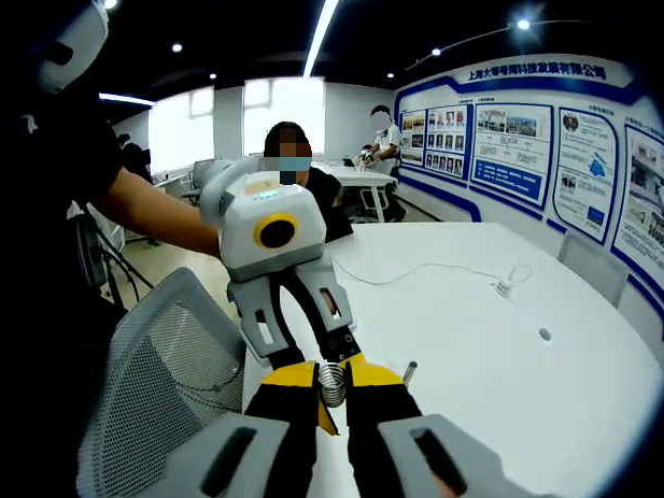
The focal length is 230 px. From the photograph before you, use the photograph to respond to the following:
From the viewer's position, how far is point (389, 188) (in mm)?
2661

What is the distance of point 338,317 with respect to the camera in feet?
0.52

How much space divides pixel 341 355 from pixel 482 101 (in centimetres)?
317.2

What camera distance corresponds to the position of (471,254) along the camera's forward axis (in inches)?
25.75

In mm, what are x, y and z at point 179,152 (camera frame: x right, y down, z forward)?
(-3206, -2057, 3654)

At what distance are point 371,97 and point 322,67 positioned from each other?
1253 millimetres

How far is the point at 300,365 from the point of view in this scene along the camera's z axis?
0.332 feet

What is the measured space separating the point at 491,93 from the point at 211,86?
15.927 ft

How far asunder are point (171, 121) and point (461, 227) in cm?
534.3

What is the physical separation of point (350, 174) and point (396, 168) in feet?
2.18

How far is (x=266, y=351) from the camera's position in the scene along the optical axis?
134 mm

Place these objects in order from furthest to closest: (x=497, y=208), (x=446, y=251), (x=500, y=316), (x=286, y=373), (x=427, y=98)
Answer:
1. (x=427, y=98)
2. (x=497, y=208)
3. (x=446, y=251)
4. (x=500, y=316)
5. (x=286, y=373)

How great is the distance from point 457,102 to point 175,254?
426.3 cm

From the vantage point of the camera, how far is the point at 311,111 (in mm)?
4007

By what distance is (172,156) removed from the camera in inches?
143.46

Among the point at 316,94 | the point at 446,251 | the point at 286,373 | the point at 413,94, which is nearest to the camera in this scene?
the point at 286,373

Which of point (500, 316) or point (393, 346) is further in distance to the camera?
point (500, 316)

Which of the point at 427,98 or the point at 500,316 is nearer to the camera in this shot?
the point at 500,316

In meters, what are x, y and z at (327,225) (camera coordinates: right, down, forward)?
(-0.014, -0.074, 0.706)

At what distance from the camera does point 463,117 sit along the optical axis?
7.626 ft

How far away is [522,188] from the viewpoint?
5.504 feet

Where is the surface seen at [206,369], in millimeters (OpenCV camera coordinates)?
(-185, 175, 261)

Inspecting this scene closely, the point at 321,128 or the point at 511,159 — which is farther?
the point at 321,128
